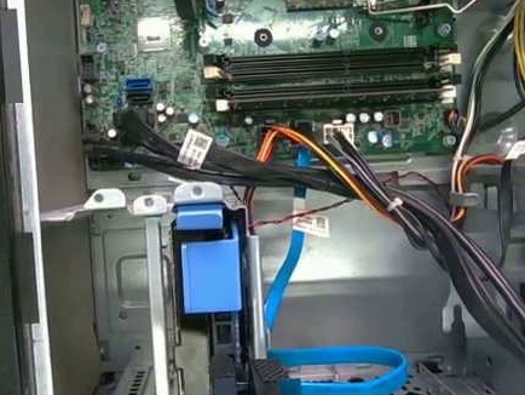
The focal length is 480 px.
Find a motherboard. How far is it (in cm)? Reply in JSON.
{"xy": [228, 23], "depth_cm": 31.2}
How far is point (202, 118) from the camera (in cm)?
31.4
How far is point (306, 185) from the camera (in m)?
0.263
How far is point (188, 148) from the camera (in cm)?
24.6
